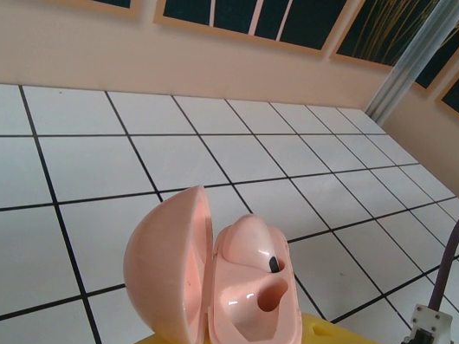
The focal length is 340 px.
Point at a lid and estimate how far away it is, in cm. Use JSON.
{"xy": [170, 247], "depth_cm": 6.9}
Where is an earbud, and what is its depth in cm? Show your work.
Position in the image: (247, 246)
Endpoints: (248, 265), (260, 218)
Size in pixels = sqrt((260 - 248)**2 + (265 - 218)**2) = 49 px
Physical size ~ 1.3 cm
Depth = focal length * physical size / size in pixels = 340 * 1.3 / 49 = 9.0 cm
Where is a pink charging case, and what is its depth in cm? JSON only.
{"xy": [187, 292], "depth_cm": 6.5}
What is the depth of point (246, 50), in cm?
53.8
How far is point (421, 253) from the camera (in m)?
0.486
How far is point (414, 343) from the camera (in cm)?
24.4
